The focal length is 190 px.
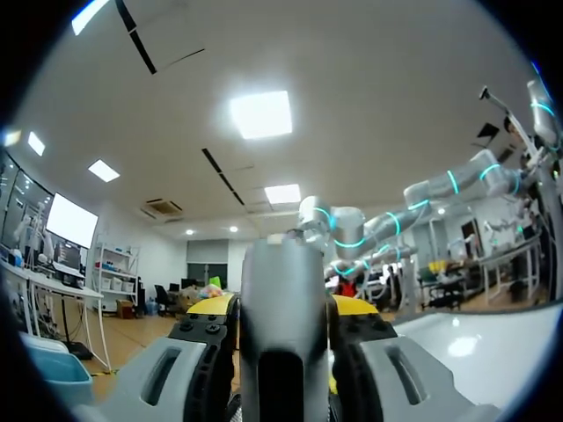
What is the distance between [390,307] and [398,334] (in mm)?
4266

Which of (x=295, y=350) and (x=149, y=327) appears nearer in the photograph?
(x=295, y=350)

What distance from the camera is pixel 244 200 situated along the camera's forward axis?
11.705 feet

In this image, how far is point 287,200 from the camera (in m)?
3.675

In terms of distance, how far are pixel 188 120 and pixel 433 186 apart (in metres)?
2.269

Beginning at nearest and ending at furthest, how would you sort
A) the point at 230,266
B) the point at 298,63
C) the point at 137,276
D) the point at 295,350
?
the point at 295,350 → the point at 298,63 → the point at 137,276 → the point at 230,266

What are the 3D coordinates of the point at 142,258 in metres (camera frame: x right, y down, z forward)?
(-3.744, 1.074, 3.709)

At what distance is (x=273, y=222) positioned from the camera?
4574mm

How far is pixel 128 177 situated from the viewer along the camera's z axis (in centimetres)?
235.3

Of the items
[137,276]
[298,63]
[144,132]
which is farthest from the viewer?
[137,276]

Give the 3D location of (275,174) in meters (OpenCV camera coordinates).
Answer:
(-0.160, -0.683, 2.890)

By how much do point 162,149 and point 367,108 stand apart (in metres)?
2.662

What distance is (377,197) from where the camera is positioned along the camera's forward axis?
3.682 m

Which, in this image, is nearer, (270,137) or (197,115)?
(197,115)

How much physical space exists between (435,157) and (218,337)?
369.8cm

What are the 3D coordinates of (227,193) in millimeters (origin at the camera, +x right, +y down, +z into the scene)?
(-1074, -439, 3293)

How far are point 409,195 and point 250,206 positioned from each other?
341.6 centimetres

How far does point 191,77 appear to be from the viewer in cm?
121.6

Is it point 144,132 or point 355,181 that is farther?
point 355,181

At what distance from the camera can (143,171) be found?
2339 millimetres

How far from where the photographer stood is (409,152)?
7.719 ft

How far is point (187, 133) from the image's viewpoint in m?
1.873

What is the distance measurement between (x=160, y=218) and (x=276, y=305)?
5.070 m
